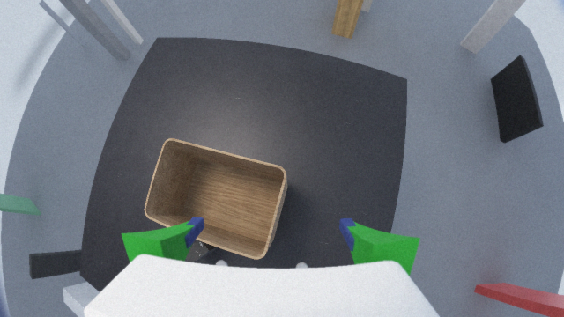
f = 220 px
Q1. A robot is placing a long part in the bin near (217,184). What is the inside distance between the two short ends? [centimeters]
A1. 18.9 cm

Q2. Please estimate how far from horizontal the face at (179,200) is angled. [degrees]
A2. 90 deg

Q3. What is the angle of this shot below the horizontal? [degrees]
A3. 77 deg

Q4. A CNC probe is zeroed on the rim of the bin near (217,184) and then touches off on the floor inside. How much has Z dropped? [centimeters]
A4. 12.9 cm

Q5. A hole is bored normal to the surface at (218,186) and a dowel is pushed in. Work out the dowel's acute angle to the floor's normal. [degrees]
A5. 0 deg

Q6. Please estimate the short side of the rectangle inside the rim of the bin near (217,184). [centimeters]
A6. 12.2 cm

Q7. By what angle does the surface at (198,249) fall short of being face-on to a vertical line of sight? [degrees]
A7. 0 deg

